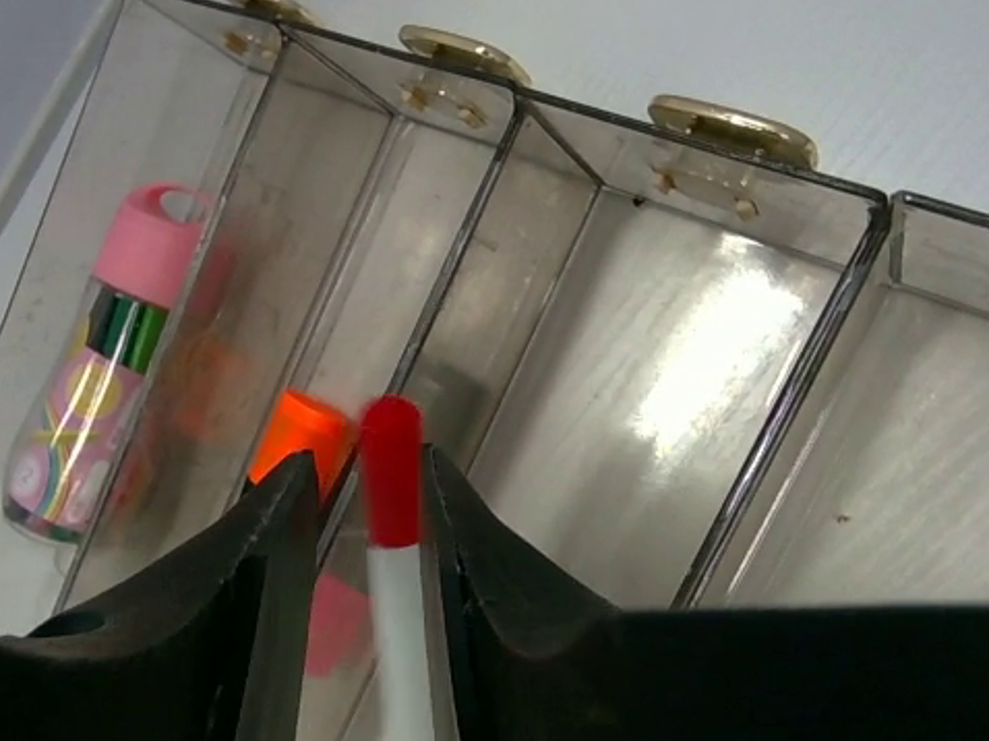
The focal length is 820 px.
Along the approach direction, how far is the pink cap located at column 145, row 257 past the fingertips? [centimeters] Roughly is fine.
13 cm

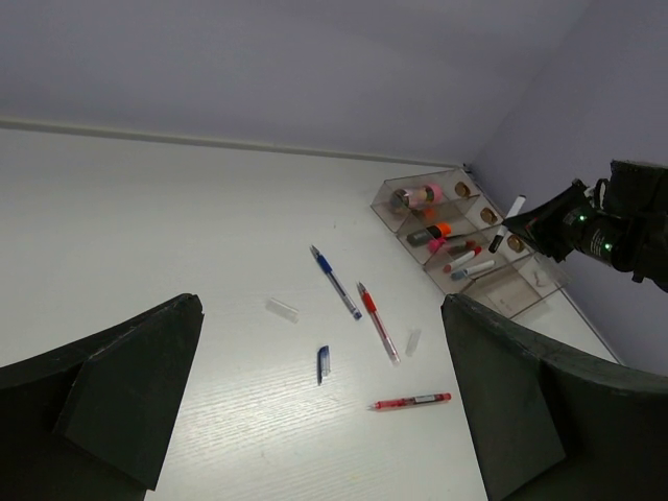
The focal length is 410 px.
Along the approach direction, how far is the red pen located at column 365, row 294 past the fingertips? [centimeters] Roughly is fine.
25 cm

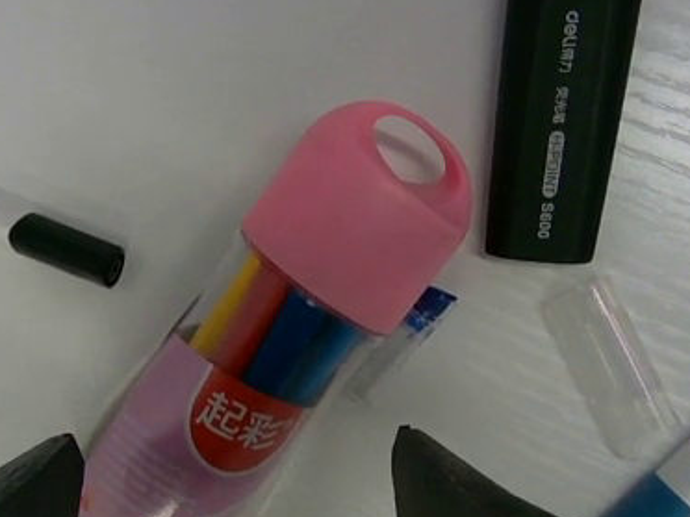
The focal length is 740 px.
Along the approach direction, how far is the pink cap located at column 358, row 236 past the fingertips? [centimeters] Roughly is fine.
3 cm

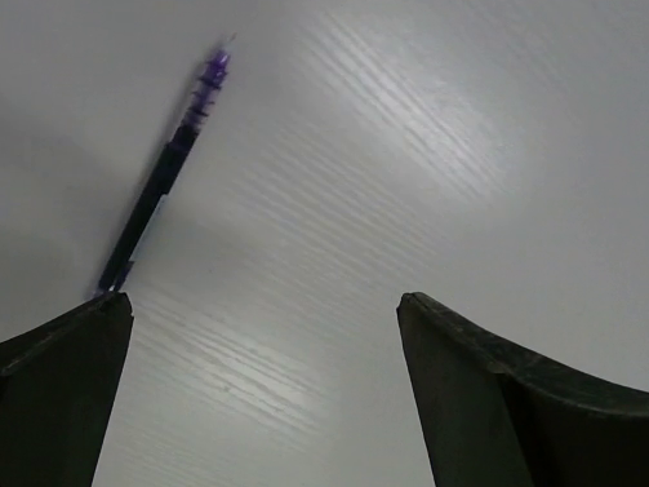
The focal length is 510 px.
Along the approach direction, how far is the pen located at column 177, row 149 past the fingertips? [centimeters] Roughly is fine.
7 cm

